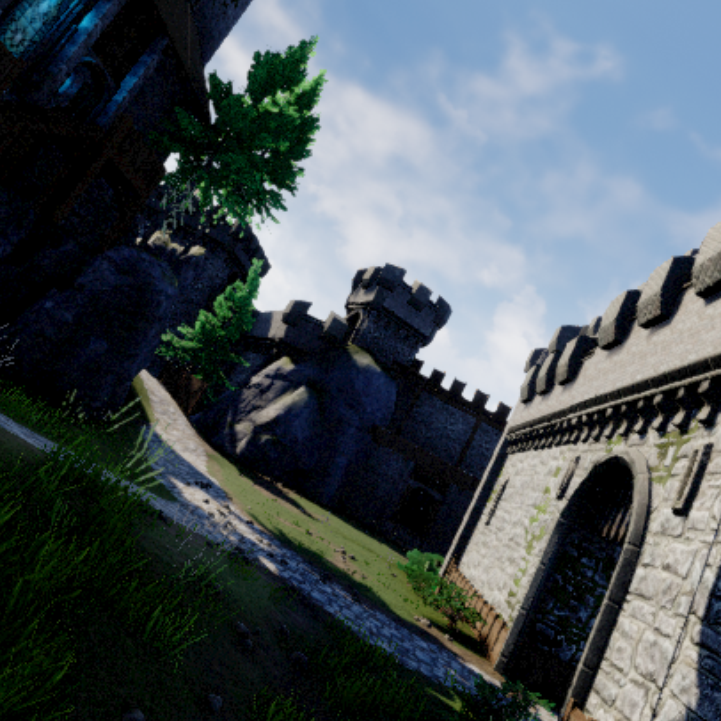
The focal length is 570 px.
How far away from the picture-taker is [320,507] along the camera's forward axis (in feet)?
106

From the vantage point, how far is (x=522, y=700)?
34.0 feet

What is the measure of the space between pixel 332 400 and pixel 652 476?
26.6 metres

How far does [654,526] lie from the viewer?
11.8m

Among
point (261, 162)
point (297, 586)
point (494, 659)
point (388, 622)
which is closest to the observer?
point (297, 586)

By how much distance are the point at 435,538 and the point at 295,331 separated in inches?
684

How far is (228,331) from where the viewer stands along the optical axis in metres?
37.5

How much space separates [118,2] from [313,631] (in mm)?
20004

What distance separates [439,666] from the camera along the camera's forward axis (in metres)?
13.6

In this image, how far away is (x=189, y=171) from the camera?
23009 millimetres

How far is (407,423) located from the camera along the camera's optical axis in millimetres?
45066

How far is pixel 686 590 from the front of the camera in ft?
32.2

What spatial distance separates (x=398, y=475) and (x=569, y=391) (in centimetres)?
1793

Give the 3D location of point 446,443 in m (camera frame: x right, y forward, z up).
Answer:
(6.82, 44.70, -6.36)

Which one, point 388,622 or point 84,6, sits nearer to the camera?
point 388,622

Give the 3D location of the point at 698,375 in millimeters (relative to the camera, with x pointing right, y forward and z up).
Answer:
(7362, 12104, -314)

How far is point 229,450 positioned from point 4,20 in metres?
24.4

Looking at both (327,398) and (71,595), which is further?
(327,398)

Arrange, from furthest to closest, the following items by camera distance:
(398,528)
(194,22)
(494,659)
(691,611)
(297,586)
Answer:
(398,528) > (194,22) > (494,659) > (297,586) > (691,611)

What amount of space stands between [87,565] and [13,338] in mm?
16058

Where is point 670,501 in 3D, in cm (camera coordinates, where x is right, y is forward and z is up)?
(637, 1163, -287)

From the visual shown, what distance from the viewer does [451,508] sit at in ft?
121

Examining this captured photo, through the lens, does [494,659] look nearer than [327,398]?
Yes
